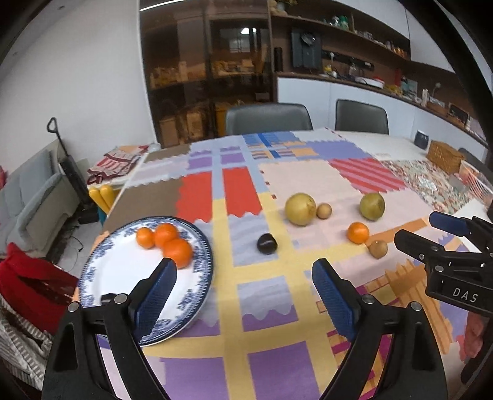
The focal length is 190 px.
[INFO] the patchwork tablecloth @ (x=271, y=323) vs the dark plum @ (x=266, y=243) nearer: the patchwork tablecloth
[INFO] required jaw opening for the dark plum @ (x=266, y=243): 0.03 meters
